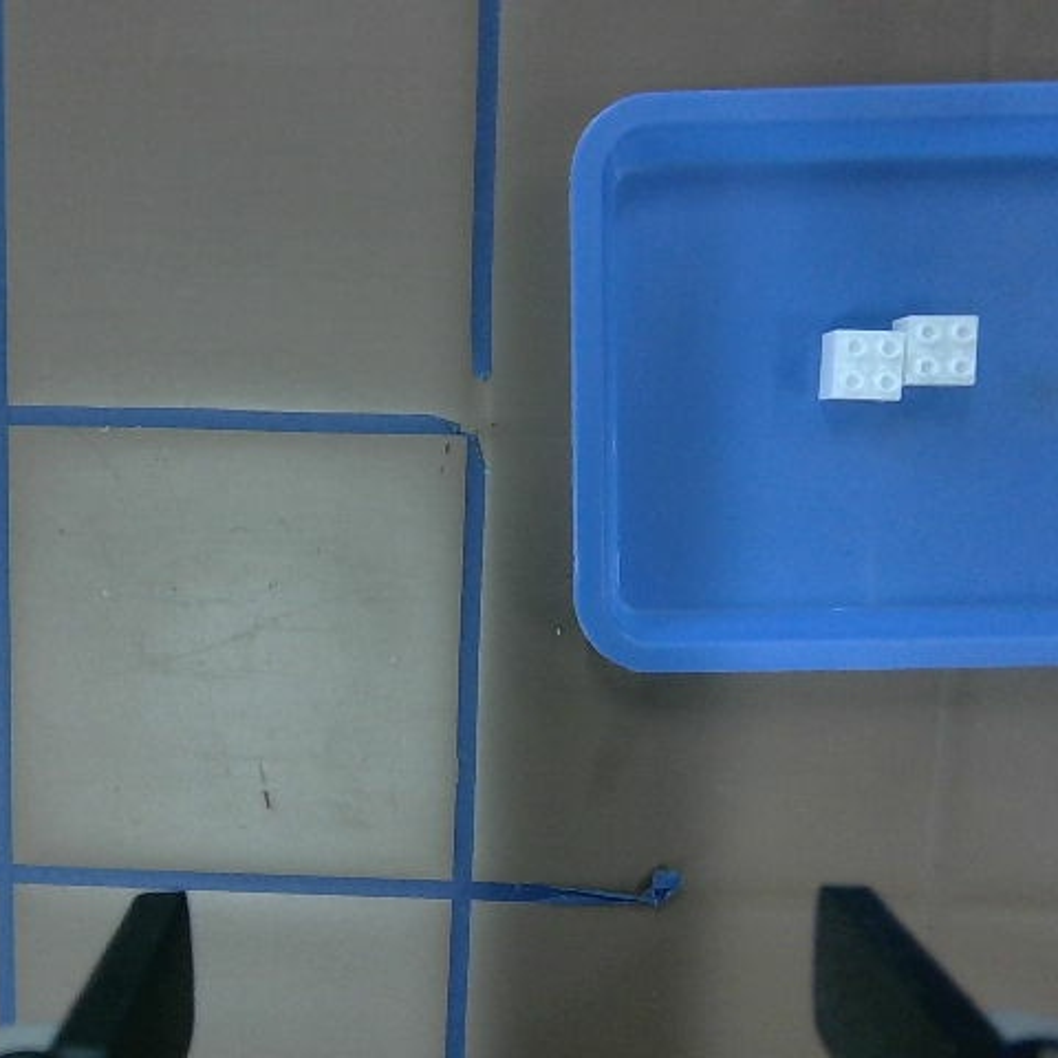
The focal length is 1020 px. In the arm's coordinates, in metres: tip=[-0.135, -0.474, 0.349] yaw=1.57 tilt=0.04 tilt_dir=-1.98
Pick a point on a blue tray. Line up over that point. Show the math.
Blue tray: at (768, 527)
Going straight down, the gripper lands at: (477, 583)
Offset right in the image ~ 0.144 m
Offset up in the image ~ 0.027 m
Image right, in the arm's axes = (cos(yaw), sin(yaw)) = (cos(1.57), sin(1.57)) = (0.001, 1.000)
Image up, in the arm's axes = (-sin(yaw), cos(yaw)) = (-1.000, 0.001)
Move = offset right * image right + offset up * image up = 0.144 * (0.001, 1.000) + 0.027 * (-1.000, 0.001) = (-0.027, 0.144) m
Target = tip + move = (-0.135, -0.474) + (-0.027, 0.144) = (-0.162, -0.330) m
Length of the move = sqrt((-0.027)**2 + 0.144**2) = 0.147 m
Lined up already (within 0.02 m)? 0.147 >= 0.02, so no
